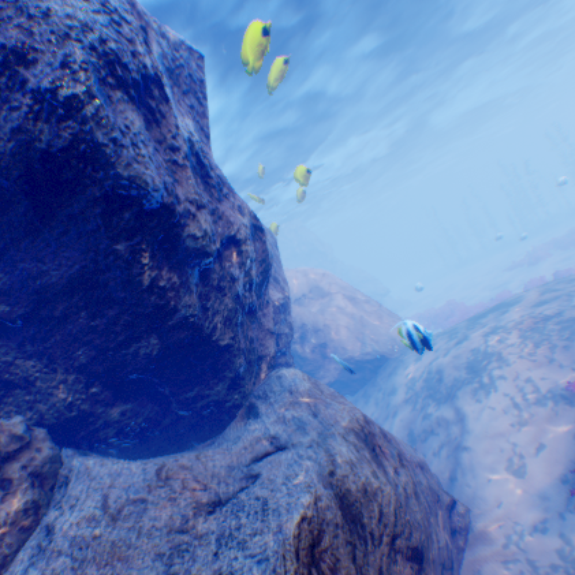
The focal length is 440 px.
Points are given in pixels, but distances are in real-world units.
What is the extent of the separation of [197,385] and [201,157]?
9.85 ft

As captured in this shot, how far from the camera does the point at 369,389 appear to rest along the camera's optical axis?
13745 mm

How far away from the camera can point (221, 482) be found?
13.0ft

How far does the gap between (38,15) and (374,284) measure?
41.7 m

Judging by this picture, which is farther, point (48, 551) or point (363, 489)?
point (363, 489)

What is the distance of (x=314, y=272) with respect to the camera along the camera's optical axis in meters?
17.6

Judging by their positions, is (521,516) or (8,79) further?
(521,516)

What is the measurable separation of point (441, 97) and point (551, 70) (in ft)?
60.1

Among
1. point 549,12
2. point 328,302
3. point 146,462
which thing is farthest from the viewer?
point 549,12

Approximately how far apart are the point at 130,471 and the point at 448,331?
10.8 m

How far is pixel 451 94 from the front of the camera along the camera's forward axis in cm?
3412

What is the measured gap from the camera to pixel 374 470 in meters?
4.29

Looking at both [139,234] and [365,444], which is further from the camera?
[365,444]

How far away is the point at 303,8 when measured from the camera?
1506cm

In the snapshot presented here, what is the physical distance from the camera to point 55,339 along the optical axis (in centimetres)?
473

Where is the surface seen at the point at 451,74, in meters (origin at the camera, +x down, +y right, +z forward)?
(-12.72, 9.77, 29.70)

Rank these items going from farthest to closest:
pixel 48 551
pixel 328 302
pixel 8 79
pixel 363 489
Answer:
pixel 328 302, pixel 363 489, pixel 8 79, pixel 48 551

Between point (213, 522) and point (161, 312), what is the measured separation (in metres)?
2.41

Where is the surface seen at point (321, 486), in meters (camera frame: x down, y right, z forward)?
(1.65, 0.27, 3.46)

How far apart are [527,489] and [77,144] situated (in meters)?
7.61

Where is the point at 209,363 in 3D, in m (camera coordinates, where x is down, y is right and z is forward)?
(1.05, -1.07, 5.75)

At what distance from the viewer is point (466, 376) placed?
975 centimetres

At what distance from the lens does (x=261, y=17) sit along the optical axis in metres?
14.2
